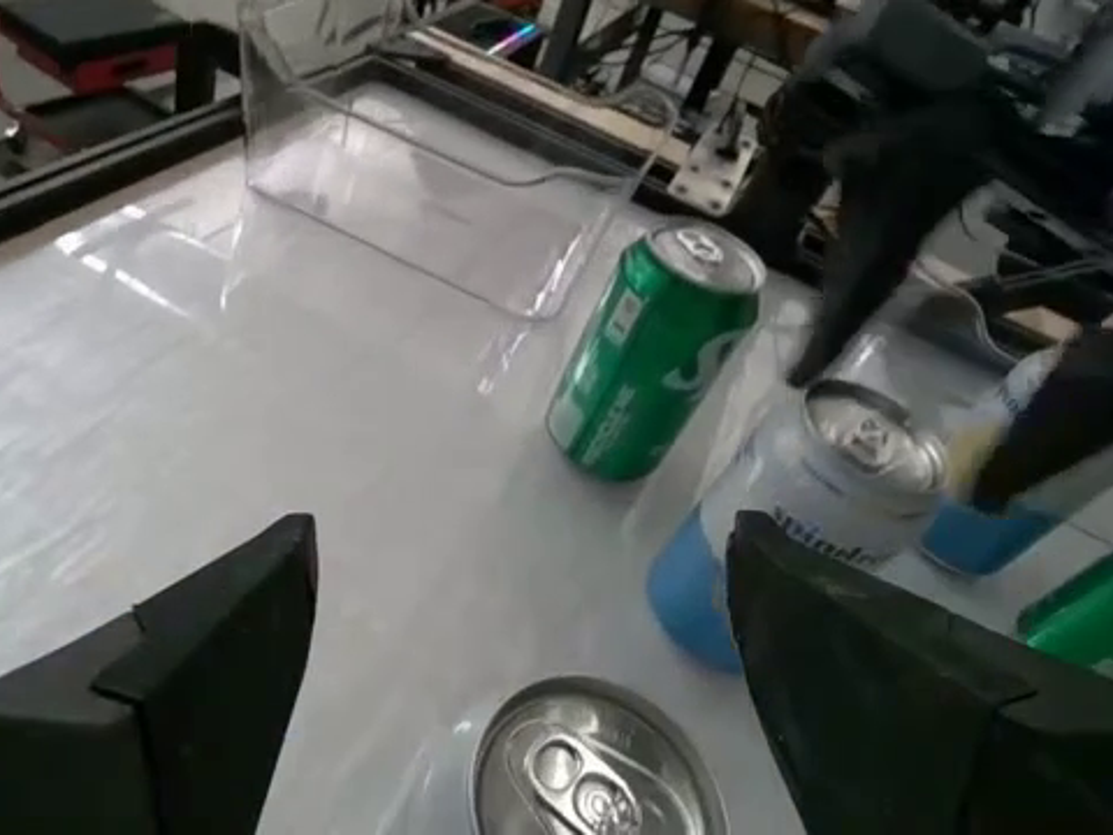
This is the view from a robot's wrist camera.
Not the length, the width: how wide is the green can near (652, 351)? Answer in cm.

~6 centimeters

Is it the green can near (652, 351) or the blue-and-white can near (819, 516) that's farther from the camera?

the green can

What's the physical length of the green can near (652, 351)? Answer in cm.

~13 centimeters

